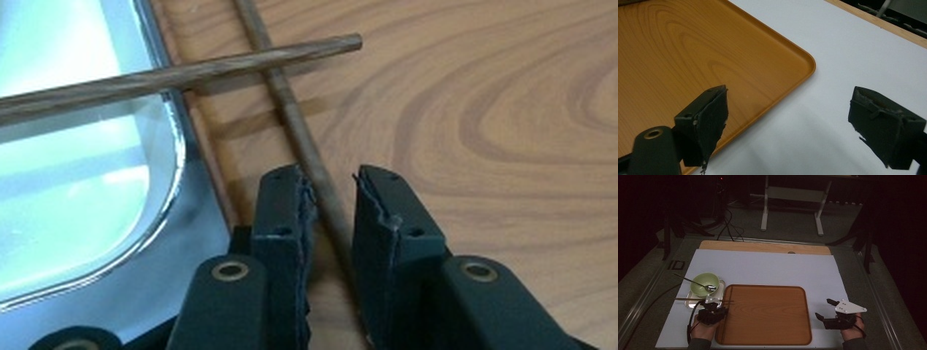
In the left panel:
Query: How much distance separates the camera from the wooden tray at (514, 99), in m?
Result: 0.150 metres
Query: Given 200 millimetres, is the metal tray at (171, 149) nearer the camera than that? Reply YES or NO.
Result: YES
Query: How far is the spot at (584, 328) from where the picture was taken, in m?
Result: 0.125 metres
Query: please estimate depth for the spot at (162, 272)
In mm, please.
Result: 106 millimetres
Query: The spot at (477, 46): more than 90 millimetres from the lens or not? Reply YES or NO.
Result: YES
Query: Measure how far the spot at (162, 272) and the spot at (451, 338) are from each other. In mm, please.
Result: 70 millimetres
